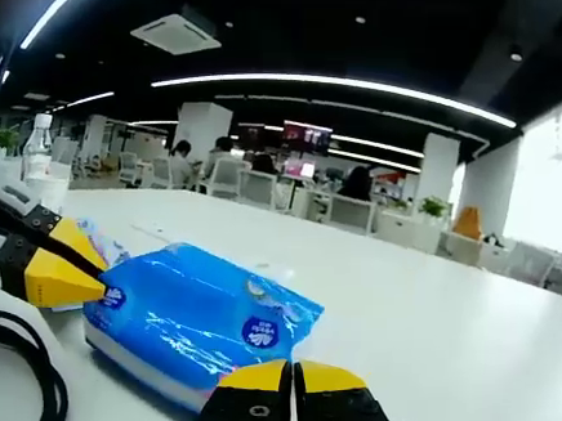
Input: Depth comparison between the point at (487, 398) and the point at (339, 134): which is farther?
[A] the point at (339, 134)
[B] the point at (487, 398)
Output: [A]
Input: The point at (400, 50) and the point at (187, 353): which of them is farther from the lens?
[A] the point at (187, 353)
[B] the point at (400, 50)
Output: [B]
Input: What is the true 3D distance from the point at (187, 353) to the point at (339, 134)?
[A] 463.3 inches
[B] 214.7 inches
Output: [B]
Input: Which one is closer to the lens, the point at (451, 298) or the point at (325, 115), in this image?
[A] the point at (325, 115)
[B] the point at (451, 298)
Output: [B]
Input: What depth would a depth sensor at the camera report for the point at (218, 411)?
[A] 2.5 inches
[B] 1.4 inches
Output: [A]
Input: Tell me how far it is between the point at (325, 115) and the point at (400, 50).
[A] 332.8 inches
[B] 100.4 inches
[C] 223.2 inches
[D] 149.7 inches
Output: [B]
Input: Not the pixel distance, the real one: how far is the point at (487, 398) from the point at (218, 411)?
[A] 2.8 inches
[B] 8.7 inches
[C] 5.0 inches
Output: [B]
